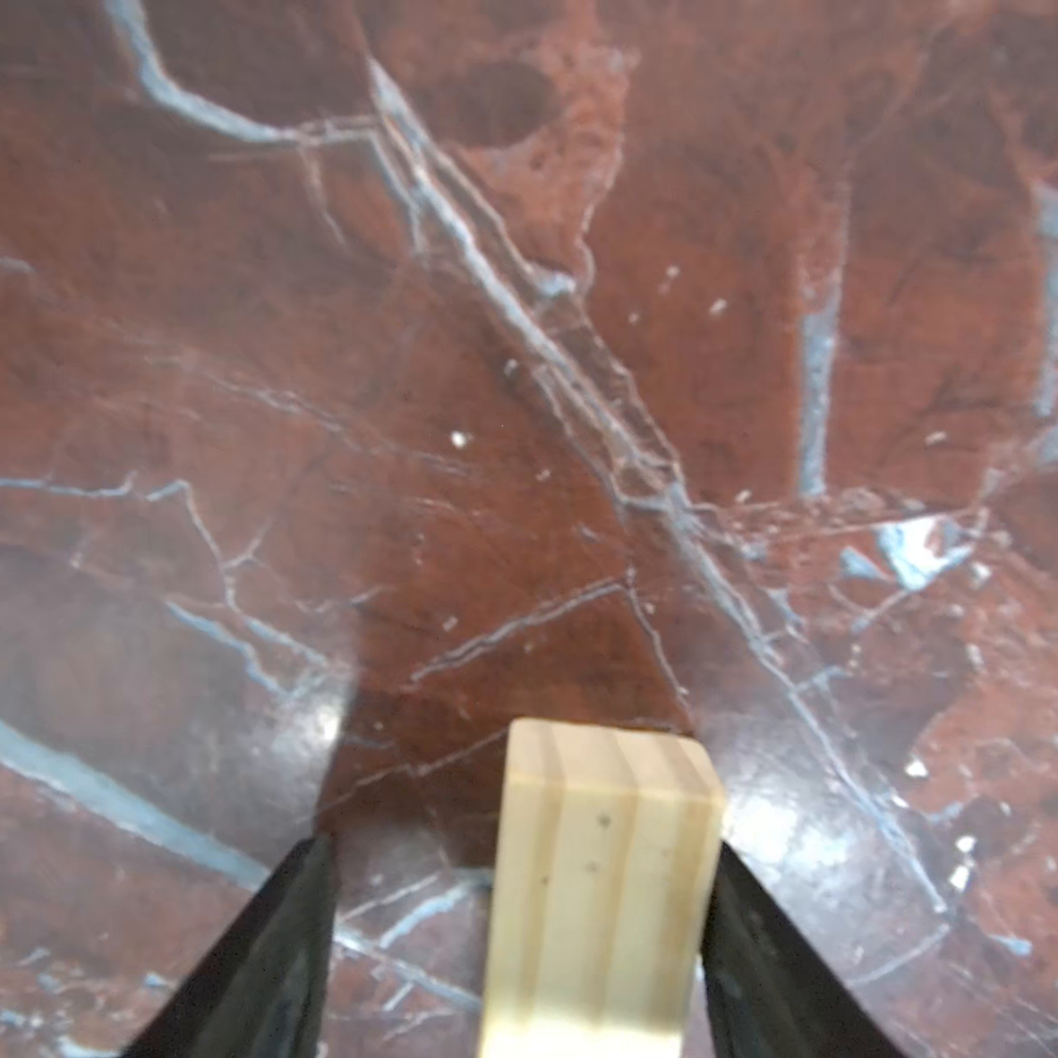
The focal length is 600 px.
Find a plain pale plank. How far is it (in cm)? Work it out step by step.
Position in the image: (610, 799)
Edge pixels: (493, 895), (705, 915)
Apparent span = √((705 − 493)² + (915 − 895)²) = 213 px
Real span ≈ 2.8 cm
Depth = focal length × real span / apparent span = 600 × 2.8 / 213 = 7.9 cm
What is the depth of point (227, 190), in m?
0.077
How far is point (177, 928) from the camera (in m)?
0.102
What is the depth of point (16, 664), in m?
0.092
